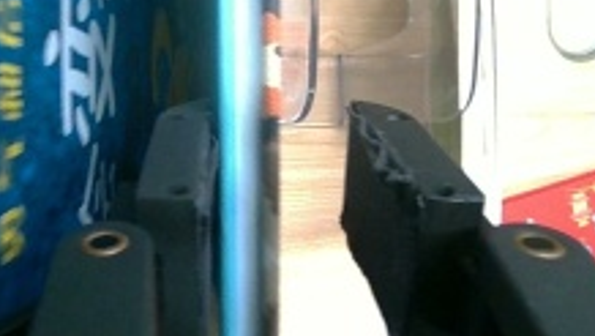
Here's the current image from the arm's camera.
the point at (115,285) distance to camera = 63 mm
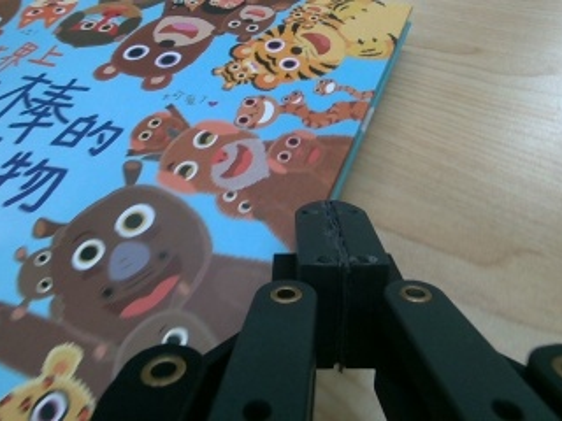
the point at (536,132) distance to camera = 144 mm
